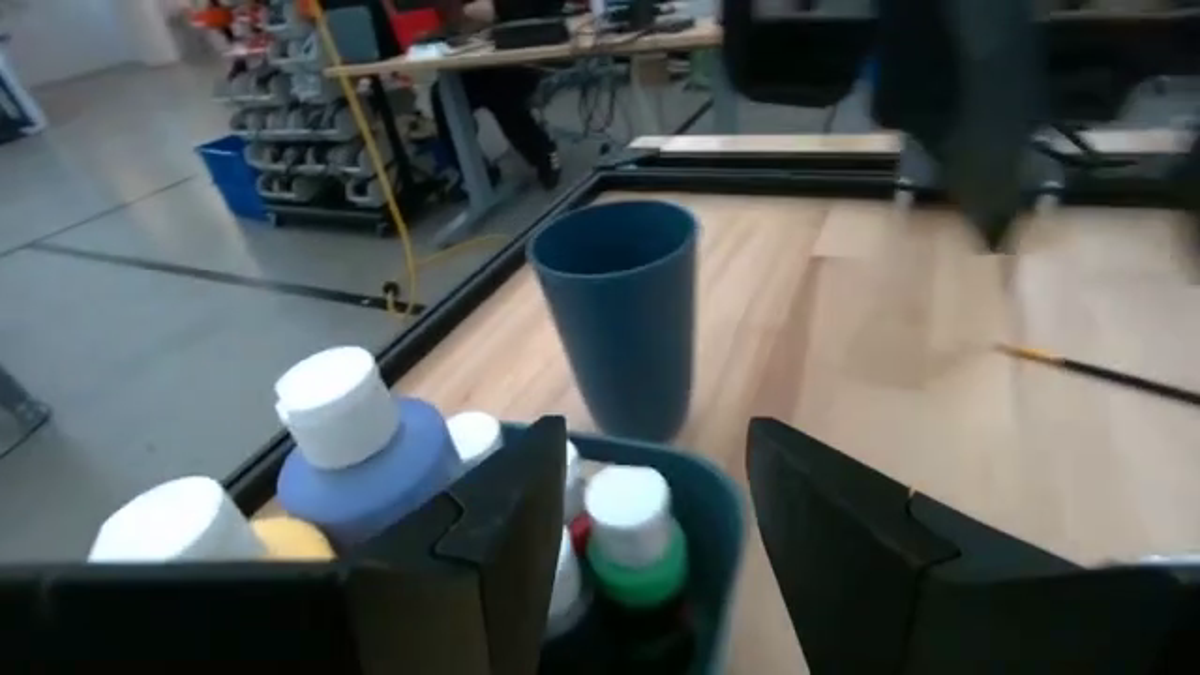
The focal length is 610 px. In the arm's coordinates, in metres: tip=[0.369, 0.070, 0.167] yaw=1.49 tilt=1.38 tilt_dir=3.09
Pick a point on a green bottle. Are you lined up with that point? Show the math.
Green bottle: pixel (629, 535)
Where the gripper would land if lowered vertically: below the image
Gap right in the image ≈ -0.013 m
Gap up in the image ≈ 0.047 m
Image right, in the arm's axes = (cos(yaw), sin(yaw)) = (cos(1.49), sin(1.49)) = (0.081, 0.997)
Image up, in the arm's axes = (-sin(yaw), cos(yaw)) = (-0.997, 0.081)
Move = gap right × image right + gap up × image up = -0.013 × (0.081, 0.997) + 0.047 × (-0.997, 0.081) = (-0.048, -0.009) m
Target = tip + move = (0.369, 0.070) + (-0.048, -0.009) = (0.321, 0.061) m
Distance to move = √((-0.048)² + (-0.009)²) = 0.049 m
Lined up (within 0.02 m)? 0.049 ≥ 0.02, so no
